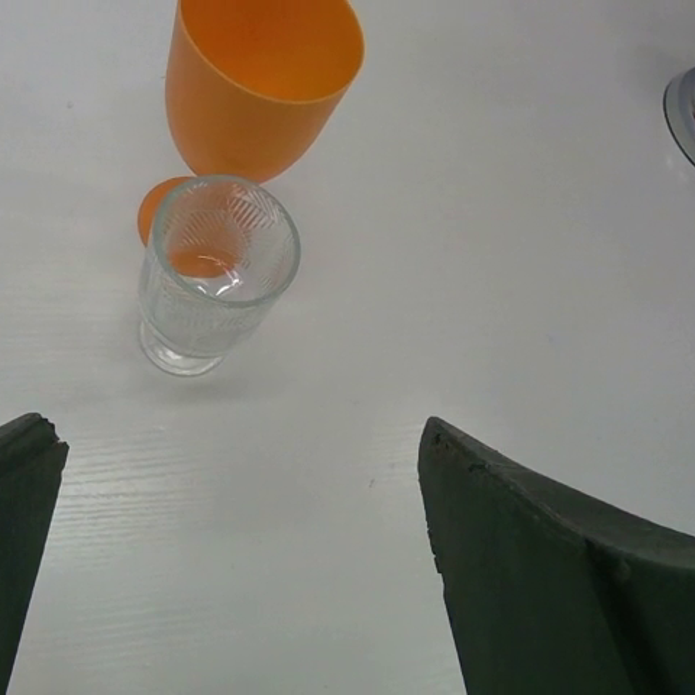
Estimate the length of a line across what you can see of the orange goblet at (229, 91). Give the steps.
Physical span: about 7.8 cm
Edge pixels: (165, 91), (343, 91)
Apparent span = 343 - 165 = 178 px
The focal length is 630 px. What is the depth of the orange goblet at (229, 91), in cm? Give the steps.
Distance = focal length * physical span / apparent span = 630 * 7.8 / 178 = 27.6 cm
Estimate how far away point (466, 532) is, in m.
0.112
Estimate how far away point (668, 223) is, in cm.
53.9
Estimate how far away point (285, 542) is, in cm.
35.2
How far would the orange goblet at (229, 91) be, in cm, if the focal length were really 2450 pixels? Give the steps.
Distance = focal length * physical span / apparent span = 2450 * 7.8 / 178 = 107.4 cm
